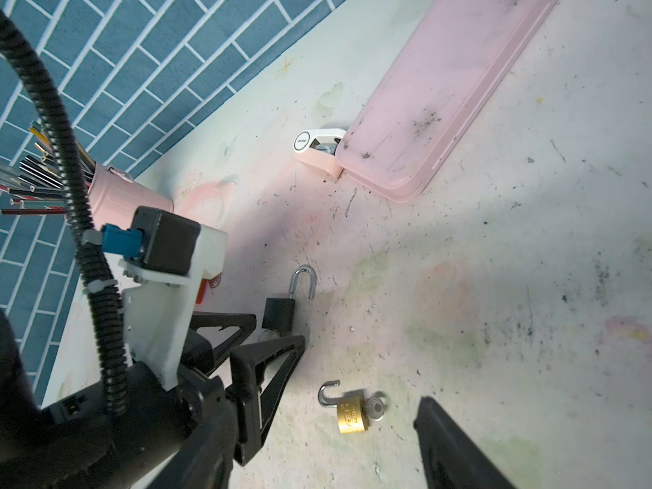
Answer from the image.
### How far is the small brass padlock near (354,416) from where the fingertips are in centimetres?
Roughly 11.8 cm

